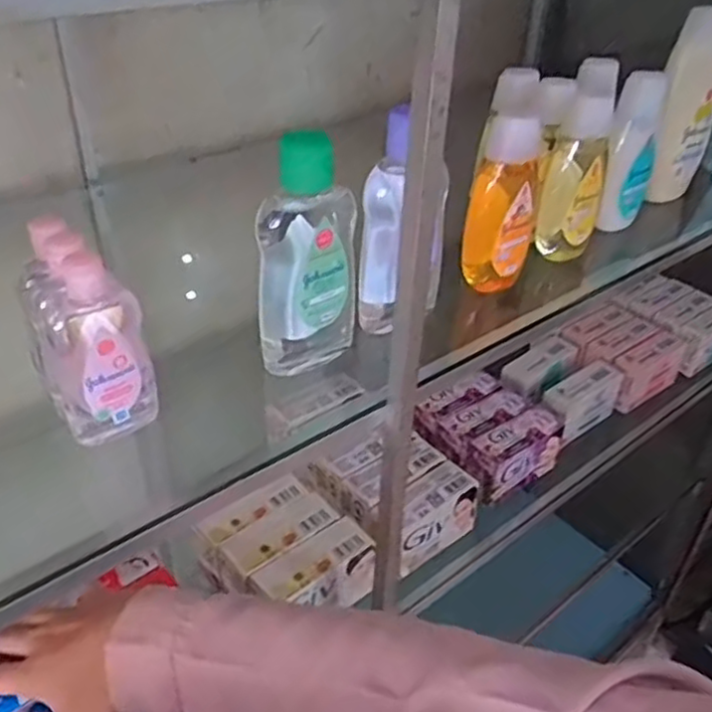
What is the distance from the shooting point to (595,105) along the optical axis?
467 millimetres

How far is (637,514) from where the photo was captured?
3.643ft

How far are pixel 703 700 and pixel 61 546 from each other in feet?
2.43

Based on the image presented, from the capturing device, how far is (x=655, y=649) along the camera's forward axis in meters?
1.22

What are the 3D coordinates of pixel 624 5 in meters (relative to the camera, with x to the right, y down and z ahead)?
(0.251, -0.327, 0.663)

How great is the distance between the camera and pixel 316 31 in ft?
2.46

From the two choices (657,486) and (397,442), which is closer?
(397,442)

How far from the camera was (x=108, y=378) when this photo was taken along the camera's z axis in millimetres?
336

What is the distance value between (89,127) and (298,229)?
33.3 cm

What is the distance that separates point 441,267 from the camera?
44.9cm

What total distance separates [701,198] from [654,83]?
0.642ft

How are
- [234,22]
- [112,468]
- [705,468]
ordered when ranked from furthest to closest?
1. [705,468]
2. [112,468]
3. [234,22]

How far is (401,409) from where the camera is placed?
38.9cm

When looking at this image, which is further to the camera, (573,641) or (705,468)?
(573,641)

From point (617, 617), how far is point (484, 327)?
886 mm

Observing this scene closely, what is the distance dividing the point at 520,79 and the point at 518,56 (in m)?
0.50

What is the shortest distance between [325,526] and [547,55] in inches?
28.70

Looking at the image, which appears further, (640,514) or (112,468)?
(640,514)

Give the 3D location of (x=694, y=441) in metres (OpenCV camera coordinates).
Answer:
(0.475, 0.119, 0.997)

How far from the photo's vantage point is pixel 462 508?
1.892 feet

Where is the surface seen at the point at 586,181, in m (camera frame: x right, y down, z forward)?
(0.161, -0.122, 0.496)

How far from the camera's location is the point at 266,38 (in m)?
0.72

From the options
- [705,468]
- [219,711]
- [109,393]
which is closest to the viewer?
[109,393]
